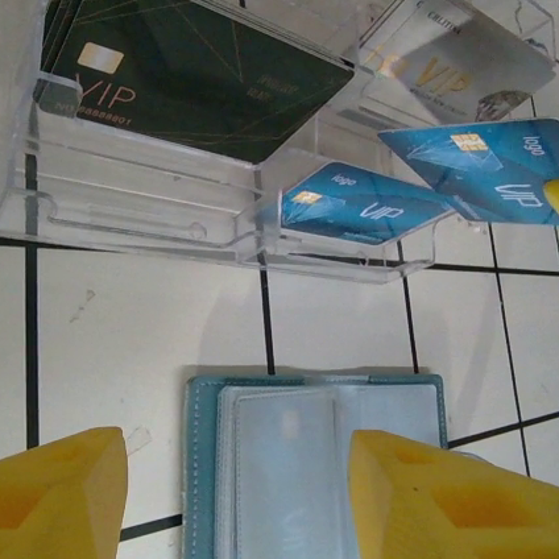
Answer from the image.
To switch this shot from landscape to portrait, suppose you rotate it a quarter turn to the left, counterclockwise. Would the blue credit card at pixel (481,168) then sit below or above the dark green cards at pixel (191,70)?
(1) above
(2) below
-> 1
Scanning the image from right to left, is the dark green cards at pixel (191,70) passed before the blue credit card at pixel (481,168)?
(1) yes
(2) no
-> 2
